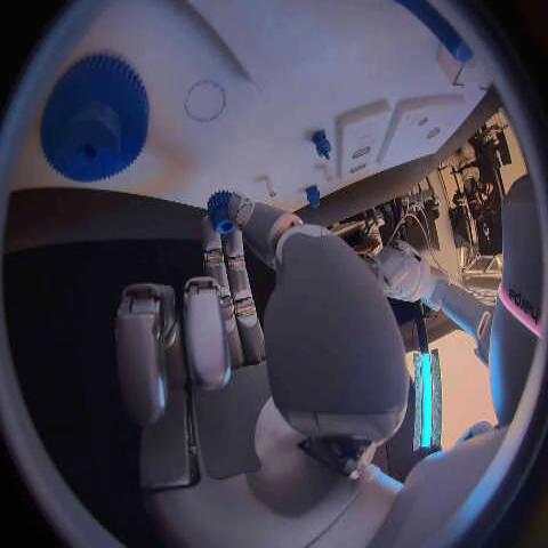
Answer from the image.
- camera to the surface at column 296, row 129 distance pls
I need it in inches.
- 4.3 inches
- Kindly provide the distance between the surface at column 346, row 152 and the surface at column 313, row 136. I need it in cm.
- 5.1 centimeters
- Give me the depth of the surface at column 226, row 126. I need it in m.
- 0.085 meters
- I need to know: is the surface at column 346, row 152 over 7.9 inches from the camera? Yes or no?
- No
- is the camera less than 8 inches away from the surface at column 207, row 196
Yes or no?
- Yes
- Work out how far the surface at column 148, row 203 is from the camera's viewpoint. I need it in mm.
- 120 millimeters
